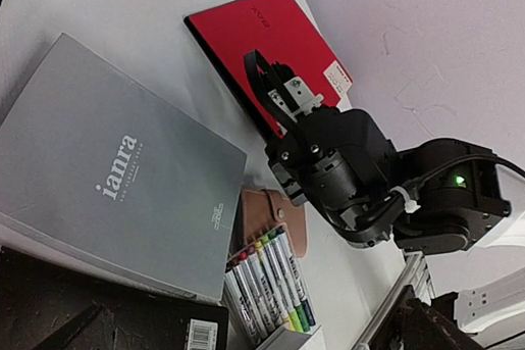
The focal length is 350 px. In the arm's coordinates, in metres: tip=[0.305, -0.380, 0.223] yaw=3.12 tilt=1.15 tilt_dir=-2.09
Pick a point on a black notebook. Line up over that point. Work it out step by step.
Black notebook: pixel (163, 348)
Where the gripper would land: (68, 302)
Gap right in the picture ≈ 0.086 m
Gap up in the picture ≈ -0.030 m
Picture right, in the arm's axes = (cos(yaw), sin(yaw)) = (cos(3.12), sin(3.12)) = (-1.000, 0.022)
Picture up, in the arm's axes = (-sin(yaw), cos(yaw)) = (-0.022, -1.000)
Move = gap right × picture right + gap up × picture up = 0.086 × (-1.000, 0.022) + (-0.030) × (-0.022, -1.000) = (-0.085, 0.032) m
Target = tip + move = (0.305, -0.380) + (-0.085, 0.032) = (0.220, -0.348) m
Distance to move = √((-0.085)² + 0.032²) = 0.091 m
Lined up already (within 0.02 m)? 0.091 ≥ 0.02, so no
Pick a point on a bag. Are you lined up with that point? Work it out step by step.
Bag: pixel (265, 208)
Where the gripper would land: (68, 302)
Gap right in the picture ≈ 0.202 m
Gap up in the picture ≈ 0.124 m
Picture right, in the arm's axes = (cos(yaw), sin(yaw)) = (cos(3.12), sin(3.12)) = (-1.000, 0.022)
Picture up, in the arm's axes = (-sin(yaw), cos(yaw)) = (-0.022, -1.000)
Move = gap right × picture right + gap up × picture up = 0.202 × (-1.000, 0.022) + 0.124 × (-0.022, -1.000) = (-0.205, -0.120) m
Target = tip + move = (0.305, -0.380) + (-0.205, -0.120) = (0.100, -0.500) m
Distance to move = √((-0.205)² + (-0.120)²) = 0.238 m
Lined up (within 0.02 m)? 0.238 ≥ 0.02, so no
